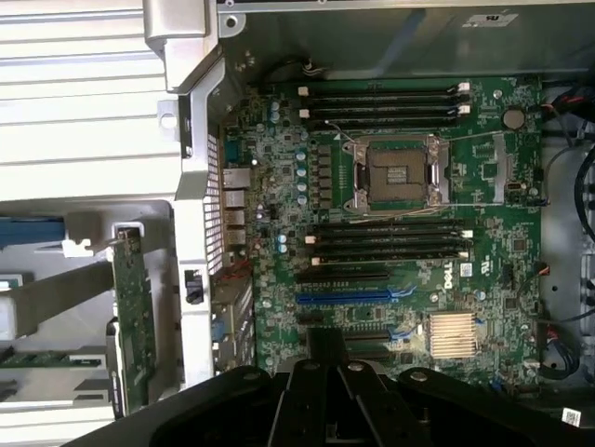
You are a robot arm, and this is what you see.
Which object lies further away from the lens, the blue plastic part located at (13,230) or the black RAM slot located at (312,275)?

The black RAM slot.

